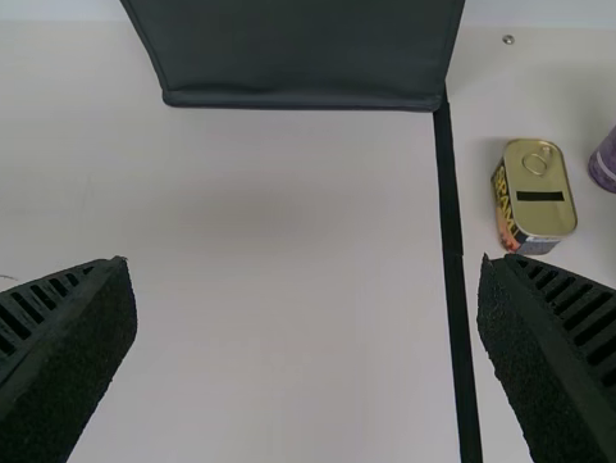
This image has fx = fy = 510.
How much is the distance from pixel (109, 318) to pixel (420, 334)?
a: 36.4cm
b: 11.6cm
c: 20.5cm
a
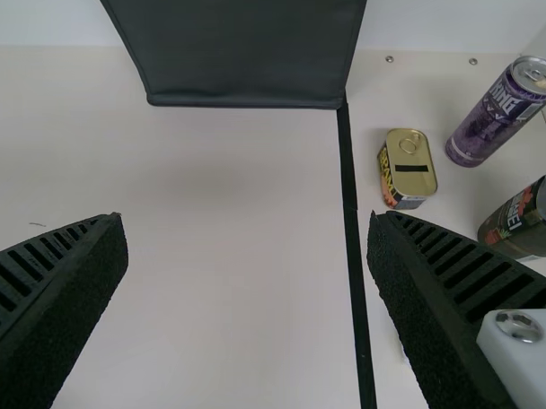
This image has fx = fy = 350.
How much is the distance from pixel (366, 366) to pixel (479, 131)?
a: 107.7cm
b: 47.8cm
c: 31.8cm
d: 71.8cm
c
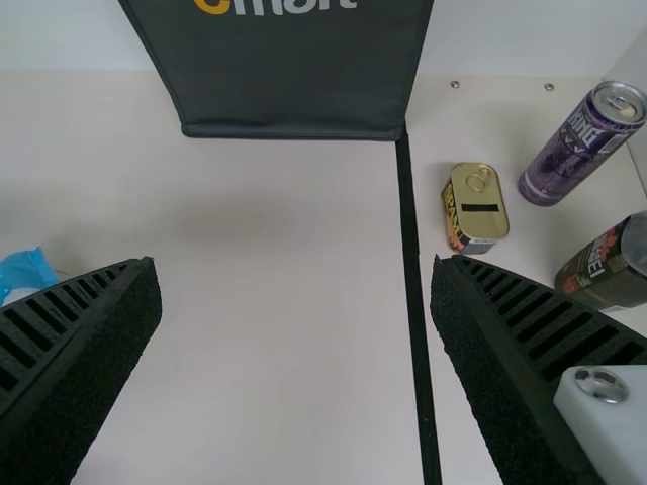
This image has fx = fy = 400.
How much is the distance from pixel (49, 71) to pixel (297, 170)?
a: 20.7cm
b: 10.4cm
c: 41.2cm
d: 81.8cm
c
